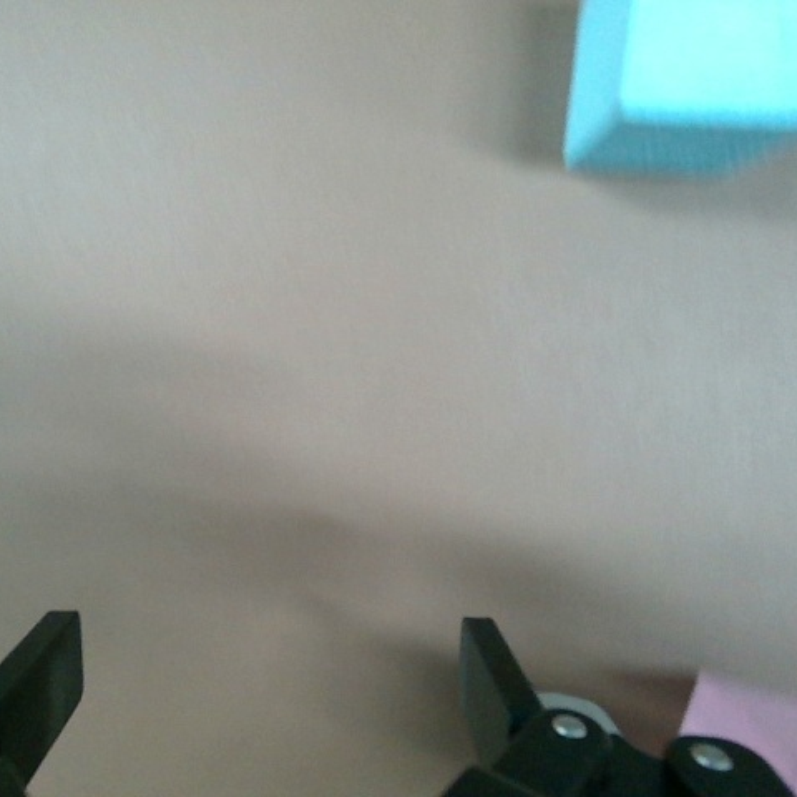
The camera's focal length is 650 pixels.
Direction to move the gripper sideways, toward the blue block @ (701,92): right.
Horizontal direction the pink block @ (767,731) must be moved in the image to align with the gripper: left.
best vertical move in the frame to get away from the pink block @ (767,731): up
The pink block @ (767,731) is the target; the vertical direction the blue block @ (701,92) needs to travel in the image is down.
